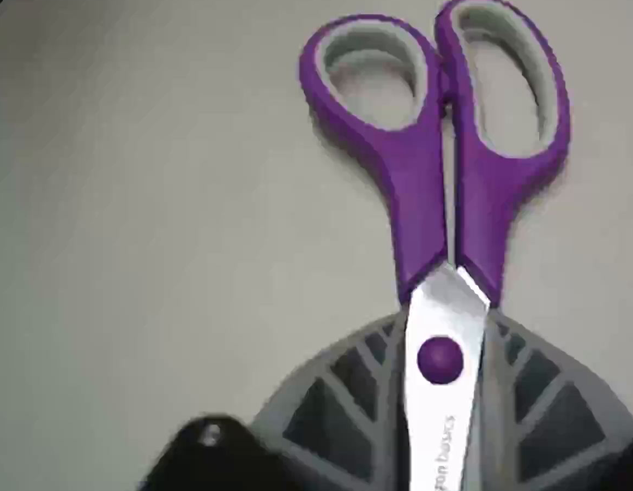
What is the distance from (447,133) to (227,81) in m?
0.078

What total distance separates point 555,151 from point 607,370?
0.058m

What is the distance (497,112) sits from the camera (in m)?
0.150

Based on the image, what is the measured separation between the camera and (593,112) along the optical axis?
14.3cm

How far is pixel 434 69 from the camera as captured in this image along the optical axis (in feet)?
0.484

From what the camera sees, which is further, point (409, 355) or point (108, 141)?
point (108, 141)

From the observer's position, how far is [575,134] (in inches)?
5.52

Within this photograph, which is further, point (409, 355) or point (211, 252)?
point (211, 252)

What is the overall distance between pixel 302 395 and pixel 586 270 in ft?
0.243

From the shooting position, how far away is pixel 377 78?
167 millimetres

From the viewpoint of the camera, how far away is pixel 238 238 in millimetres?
146

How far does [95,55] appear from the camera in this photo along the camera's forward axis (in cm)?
20.4

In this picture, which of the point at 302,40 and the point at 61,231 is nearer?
the point at 61,231

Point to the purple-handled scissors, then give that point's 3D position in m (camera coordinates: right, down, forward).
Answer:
[437, 136], at (0.030, -0.028, 0.135)

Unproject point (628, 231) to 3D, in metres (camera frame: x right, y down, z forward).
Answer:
(0.078, -0.002, 0.121)

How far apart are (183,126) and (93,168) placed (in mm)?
30

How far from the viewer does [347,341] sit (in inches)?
4.24

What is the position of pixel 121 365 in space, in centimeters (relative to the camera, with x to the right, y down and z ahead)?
(-4.6, 2.8, 13.4)
